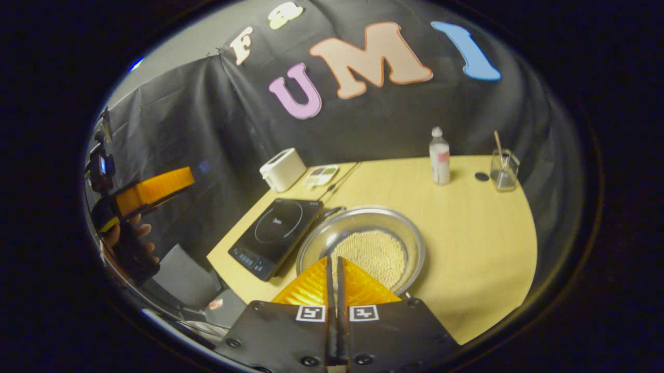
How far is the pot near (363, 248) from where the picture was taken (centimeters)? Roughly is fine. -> Around 33 centimeters.
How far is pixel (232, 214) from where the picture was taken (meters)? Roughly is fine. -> Depth: 0.93 meters.
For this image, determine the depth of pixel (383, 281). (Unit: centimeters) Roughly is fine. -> Looks like 25 centimeters.
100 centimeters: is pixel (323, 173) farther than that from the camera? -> No.
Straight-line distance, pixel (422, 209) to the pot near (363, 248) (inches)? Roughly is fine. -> They're about 8 inches apart.
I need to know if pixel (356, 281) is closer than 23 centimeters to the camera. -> Yes.
